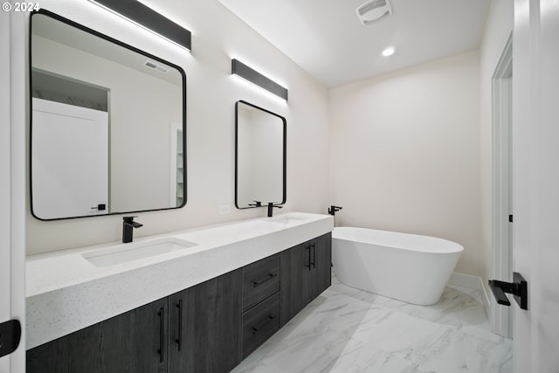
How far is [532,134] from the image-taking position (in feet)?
1.85

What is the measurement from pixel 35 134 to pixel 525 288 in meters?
2.00

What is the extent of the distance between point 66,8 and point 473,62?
12.3 feet

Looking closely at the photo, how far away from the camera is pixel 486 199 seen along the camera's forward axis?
7.50 ft

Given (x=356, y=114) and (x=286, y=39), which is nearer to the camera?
(x=286, y=39)

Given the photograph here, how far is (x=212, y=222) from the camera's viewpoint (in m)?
2.00

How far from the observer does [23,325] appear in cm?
42

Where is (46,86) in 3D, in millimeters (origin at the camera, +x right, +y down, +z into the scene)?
(-1192, -514, 1201)

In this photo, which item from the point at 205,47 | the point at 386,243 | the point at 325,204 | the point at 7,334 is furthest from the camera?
the point at 325,204

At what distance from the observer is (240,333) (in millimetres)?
1442

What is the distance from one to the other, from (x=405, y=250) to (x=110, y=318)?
2.46m

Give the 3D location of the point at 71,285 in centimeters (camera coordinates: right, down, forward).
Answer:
(-72, 34, 81)

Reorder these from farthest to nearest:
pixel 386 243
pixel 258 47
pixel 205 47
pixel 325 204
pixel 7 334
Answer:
pixel 325 204, pixel 386 243, pixel 258 47, pixel 205 47, pixel 7 334

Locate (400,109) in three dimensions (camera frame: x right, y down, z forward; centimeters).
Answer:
(165, -105, 320)

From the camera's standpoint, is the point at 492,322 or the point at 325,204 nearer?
the point at 492,322

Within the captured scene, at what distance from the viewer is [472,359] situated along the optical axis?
1686 mm

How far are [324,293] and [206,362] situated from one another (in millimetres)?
1728

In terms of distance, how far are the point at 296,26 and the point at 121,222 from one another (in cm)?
231

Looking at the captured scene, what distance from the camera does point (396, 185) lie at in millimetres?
3229

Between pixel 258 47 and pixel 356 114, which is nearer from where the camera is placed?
pixel 258 47

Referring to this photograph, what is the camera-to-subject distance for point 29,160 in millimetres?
1150

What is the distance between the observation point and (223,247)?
4.30 feet

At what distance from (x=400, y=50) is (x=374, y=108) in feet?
2.65
